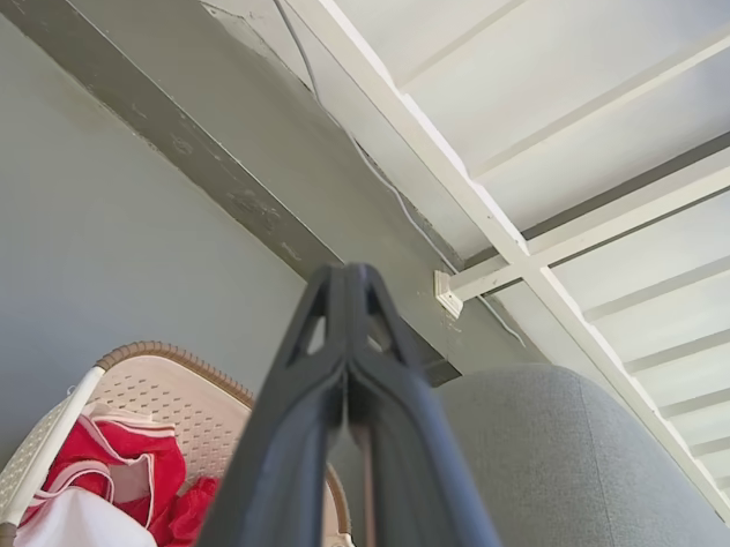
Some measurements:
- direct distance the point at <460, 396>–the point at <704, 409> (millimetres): 849
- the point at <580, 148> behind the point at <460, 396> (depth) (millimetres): 365
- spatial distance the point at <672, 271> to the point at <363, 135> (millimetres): 704
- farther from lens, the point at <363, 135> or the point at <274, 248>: point at <363, 135>
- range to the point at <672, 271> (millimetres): 1211
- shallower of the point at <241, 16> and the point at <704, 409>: point at <241, 16>
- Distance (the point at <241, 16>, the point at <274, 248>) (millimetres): 411
